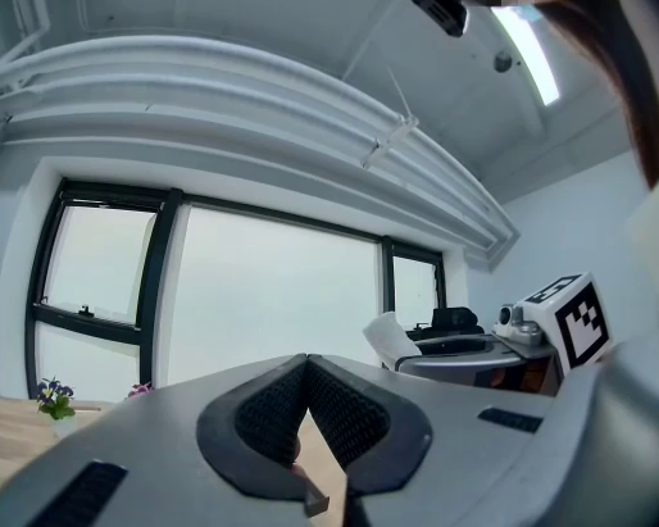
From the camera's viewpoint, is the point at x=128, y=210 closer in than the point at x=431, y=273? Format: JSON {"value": true}
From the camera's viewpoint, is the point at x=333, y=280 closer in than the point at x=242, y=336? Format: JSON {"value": false}
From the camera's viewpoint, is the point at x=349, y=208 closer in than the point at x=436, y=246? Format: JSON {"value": true}
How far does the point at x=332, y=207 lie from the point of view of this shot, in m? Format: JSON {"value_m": 1.20}
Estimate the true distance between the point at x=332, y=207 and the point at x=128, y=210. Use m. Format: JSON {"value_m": 1.29}
